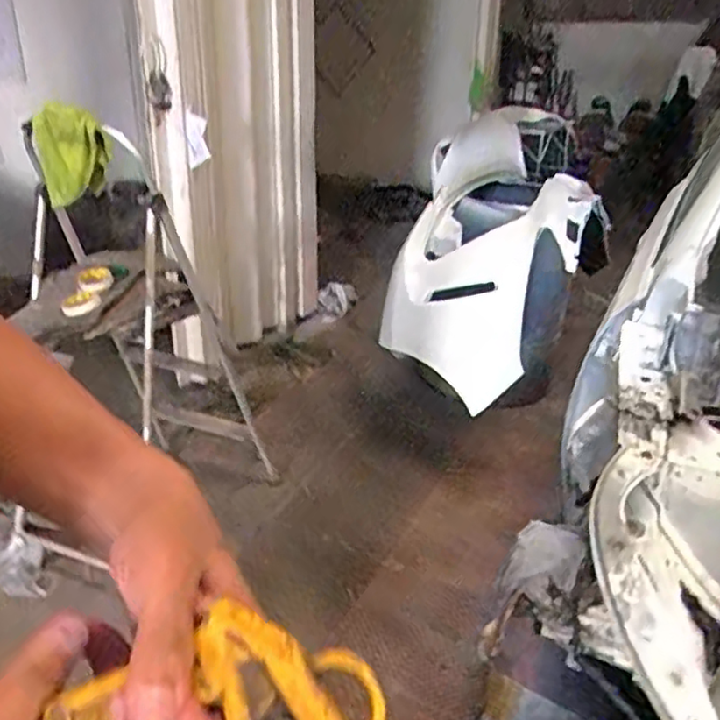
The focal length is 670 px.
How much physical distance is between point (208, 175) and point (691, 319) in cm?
202.9

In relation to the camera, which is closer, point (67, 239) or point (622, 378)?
point (622, 378)

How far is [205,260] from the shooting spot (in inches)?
106.24

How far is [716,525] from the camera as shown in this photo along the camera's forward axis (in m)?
0.93

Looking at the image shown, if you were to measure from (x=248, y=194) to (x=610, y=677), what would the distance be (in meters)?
2.38

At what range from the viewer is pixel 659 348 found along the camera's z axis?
44.13 inches

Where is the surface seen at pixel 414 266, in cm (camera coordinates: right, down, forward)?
(17.5, -29.8, 215.0)

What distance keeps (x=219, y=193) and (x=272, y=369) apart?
2.427 feet

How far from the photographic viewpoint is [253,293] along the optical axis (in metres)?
2.90

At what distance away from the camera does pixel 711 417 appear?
99.8cm

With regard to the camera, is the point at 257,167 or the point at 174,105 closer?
the point at 174,105

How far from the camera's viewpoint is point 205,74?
2254 millimetres

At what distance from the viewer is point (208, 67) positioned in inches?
89.10

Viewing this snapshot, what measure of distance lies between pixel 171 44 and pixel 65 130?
0.92 m

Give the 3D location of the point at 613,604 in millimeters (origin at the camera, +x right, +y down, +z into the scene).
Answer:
(283, 273, 752)

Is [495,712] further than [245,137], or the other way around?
[245,137]

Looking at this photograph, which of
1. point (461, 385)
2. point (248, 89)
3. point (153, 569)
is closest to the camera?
point (153, 569)

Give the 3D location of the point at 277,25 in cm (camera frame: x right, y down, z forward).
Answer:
(-32.3, -130.4, 262.7)

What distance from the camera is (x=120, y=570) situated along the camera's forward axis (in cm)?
28.9

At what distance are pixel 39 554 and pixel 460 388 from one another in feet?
4.21

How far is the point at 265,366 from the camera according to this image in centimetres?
279.5

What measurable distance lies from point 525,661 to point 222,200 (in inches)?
84.86

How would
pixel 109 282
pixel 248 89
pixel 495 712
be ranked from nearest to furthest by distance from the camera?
pixel 495 712
pixel 109 282
pixel 248 89
